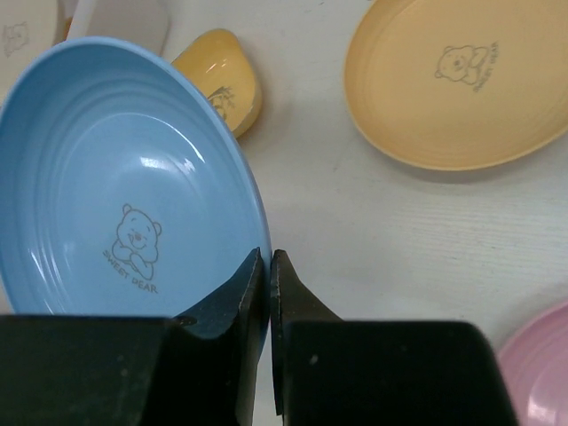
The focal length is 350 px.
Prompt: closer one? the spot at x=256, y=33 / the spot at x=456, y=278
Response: spot at x=456, y=278

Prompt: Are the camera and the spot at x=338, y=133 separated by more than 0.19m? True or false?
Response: true

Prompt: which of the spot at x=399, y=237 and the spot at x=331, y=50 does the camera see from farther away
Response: spot at x=331, y=50

